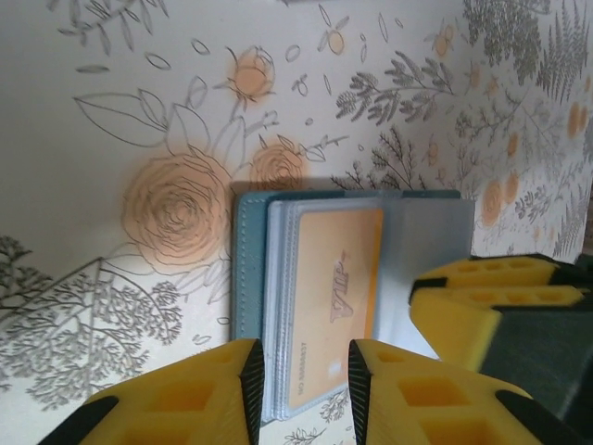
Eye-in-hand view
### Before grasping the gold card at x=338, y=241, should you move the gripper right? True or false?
true

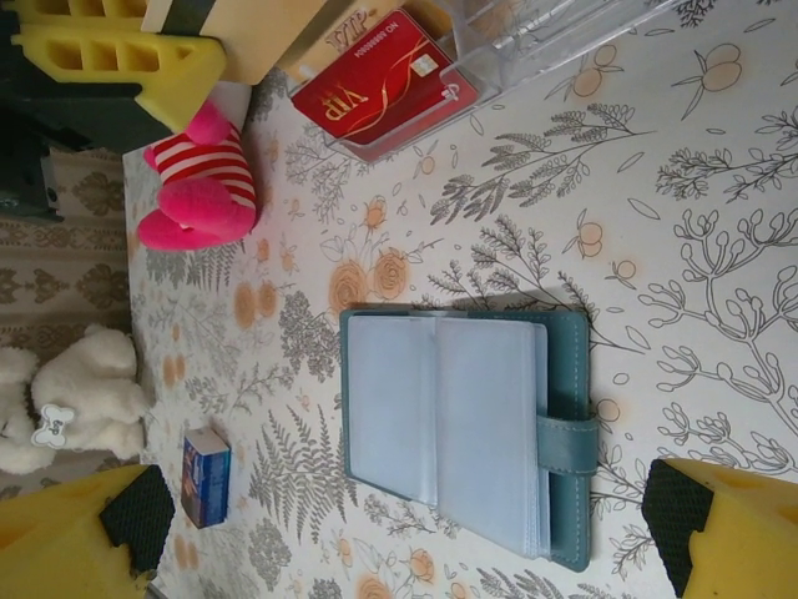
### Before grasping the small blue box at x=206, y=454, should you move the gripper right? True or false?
false

